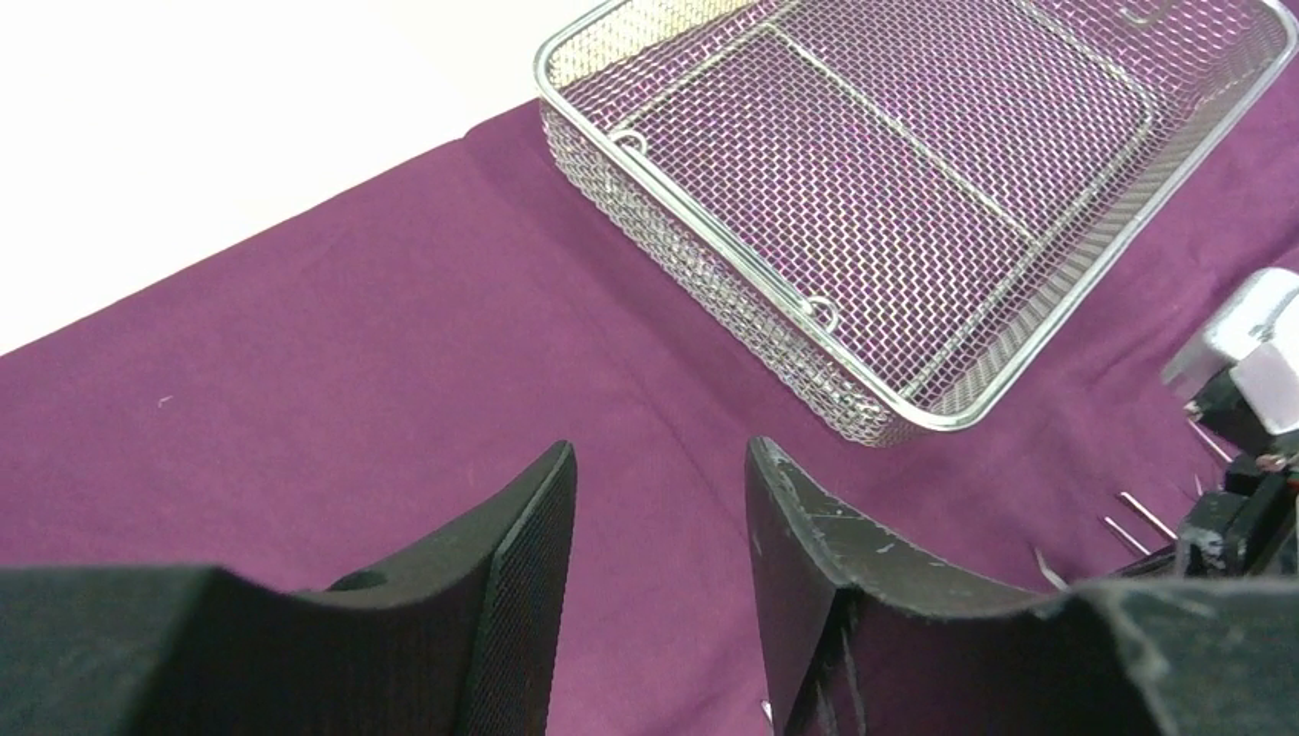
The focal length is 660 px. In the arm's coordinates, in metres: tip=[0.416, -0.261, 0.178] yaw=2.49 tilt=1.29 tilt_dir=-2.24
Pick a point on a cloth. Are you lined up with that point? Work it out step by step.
Cloth: pixel (259, 422)
Where the gripper would land, going straight down: (634, 556)
Error right in the image ≈ -0.169 m
Error up in the image ≈ 0.053 m
Image right, in the arm's axes = (cos(yaw), sin(yaw)) = (cos(2.49), sin(2.49)) = (-0.795, 0.606)
Image up, in the arm's axes = (-sin(yaw), cos(yaw)) = (-0.606, -0.795)
Move = error right · image right + error up · image up = -0.169 · (-0.795, 0.606) + 0.053 · (-0.606, -0.795) = (0.102, -0.145) m
New position = tip + move = (0.416, -0.261) + (0.102, -0.145) = (0.518, -0.406) m
Length of the move = √(0.102² + (-0.145)²) = 0.177 m
Lined up (within 0.02 m)? 0.177 ≥ 0.02, so no
